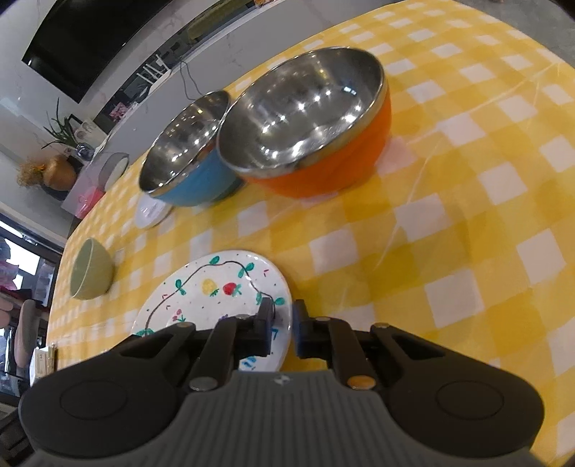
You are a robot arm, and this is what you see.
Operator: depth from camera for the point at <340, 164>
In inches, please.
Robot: 5.5 in.
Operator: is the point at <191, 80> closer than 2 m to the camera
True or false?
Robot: True.
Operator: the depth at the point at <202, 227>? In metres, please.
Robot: 0.262 m.
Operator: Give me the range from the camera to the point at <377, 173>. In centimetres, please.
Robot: 18.1 cm.
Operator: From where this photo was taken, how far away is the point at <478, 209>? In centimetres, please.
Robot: 13.3 cm.
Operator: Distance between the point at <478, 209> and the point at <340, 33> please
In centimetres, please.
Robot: 33.8 cm.
